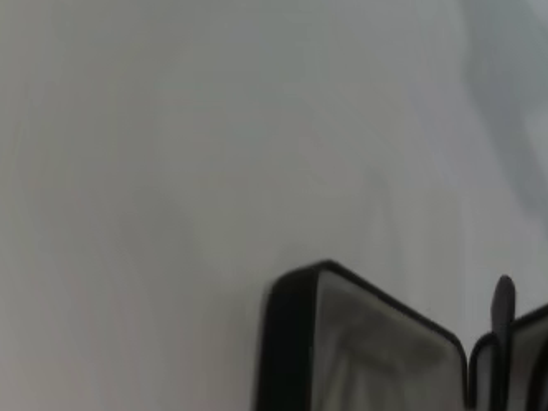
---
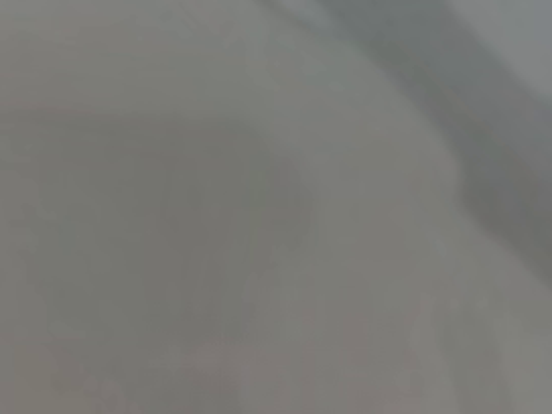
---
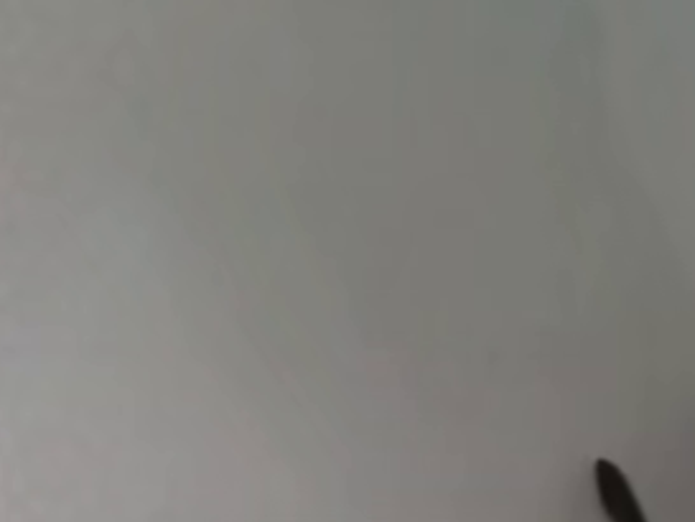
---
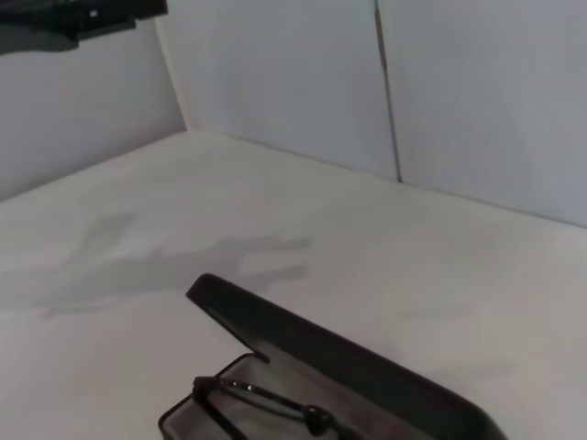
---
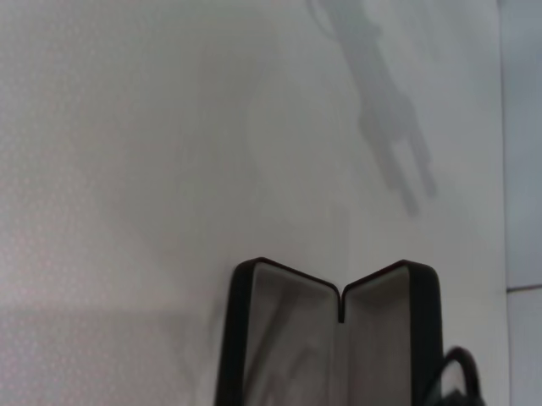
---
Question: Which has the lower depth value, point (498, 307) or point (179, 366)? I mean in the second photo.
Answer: Point (179, 366) is in front.

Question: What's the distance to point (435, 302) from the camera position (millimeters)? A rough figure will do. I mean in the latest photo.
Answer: Close to 214 millimeters.

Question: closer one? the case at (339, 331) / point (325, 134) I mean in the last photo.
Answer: Should be the case at (339, 331).

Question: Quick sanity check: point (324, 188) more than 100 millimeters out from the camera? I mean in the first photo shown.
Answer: yes

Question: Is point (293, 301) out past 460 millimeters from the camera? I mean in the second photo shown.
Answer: no

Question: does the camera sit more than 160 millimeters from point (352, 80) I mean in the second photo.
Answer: yes

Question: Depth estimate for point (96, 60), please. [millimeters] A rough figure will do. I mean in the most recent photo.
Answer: That's 205 millimeters.

